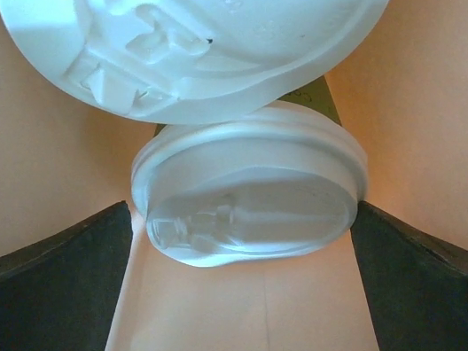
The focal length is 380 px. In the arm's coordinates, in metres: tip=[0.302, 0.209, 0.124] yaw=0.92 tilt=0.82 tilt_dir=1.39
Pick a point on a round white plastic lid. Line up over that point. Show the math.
Round white plastic lid: pixel (250, 183)
Where the gripper would land: (240, 208)
Error right in the picture ~ -0.010 m, after correcting for the viewing angle (in raw pixels, the point is right of the landing spot)
Error up in the picture ~ 0.024 m
Picture right, in the arm's axes = (cos(yaw), sin(yaw)) = (cos(0.92), sin(0.92)) = (0.606, 0.796)
Picture up, in the arm's axes = (-sin(yaw), cos(yaw)) = (-0.796, 0.606)
Move = error right * picture right + error up * picture up = -0.010 * (0.606, 0.796) + 0.024 * (-0.796, 0.606) = (-0.025, 0.007) m
Target = tip + move = (0.302, 0.209) + (-0.025, 0.007) = (0.277, 0.216) m
Distance to move = sqrt((-0.025)**2 + 0.007**2) = 0.026 m
Lined up before the move (within 0.02 m)? 0.026 >= 0.02, so no
